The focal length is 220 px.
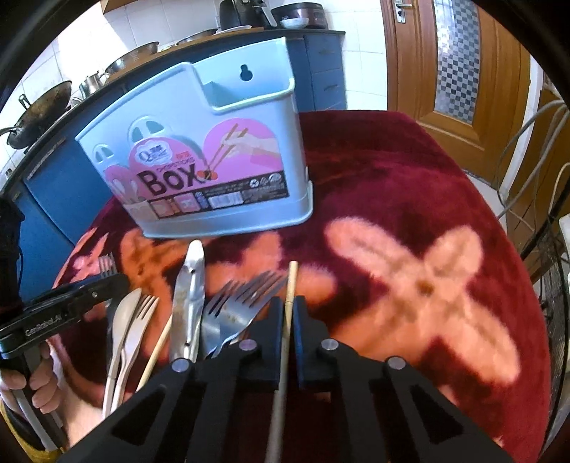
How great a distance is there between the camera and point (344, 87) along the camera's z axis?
44.52 inches

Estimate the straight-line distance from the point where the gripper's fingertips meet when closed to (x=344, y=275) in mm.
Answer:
43

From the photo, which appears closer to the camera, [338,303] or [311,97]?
[338,303]

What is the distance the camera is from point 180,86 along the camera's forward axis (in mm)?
88

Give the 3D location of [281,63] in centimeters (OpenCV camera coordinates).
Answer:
(-0.3, -13.1, 11.5)

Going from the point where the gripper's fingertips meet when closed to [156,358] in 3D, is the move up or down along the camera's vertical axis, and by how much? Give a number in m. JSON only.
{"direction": "down", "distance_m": 0.038}

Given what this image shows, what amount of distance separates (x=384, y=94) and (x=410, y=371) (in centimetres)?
152.1

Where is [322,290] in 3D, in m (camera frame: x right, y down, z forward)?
(0.023, 0.027, 0.135)

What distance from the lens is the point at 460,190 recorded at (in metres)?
0.174

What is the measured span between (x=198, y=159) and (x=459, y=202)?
23.4cm

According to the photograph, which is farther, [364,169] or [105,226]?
[105,226]

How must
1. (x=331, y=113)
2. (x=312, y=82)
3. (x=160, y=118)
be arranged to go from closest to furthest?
1. (x=160, y=118)
2. (x=331, y=113)
3. (x=312, y=82)

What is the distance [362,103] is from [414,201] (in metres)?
1.427

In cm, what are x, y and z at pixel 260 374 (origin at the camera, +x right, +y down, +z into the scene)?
(-0.9, 4.5, 6.8)

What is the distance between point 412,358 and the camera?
0.094 metres

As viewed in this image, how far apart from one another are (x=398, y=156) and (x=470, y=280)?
172 millimetres

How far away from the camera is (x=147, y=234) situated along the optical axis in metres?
0.207

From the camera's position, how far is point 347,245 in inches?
6.18

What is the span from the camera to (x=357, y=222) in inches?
6.69

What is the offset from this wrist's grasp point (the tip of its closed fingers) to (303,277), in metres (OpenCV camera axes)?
(0.011, -0.016, 0.015)

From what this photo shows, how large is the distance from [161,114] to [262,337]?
14.0 centimetres

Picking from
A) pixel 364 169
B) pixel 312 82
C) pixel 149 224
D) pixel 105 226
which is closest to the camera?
pixel 149 224

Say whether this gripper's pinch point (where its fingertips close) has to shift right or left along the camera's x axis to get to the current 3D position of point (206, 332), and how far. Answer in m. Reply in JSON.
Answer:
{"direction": "left", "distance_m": 0.050}

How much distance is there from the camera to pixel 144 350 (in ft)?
0.399

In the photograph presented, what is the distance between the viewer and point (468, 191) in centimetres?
17.1

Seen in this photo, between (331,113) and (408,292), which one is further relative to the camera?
(331,113)

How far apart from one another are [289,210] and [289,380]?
0.403ft
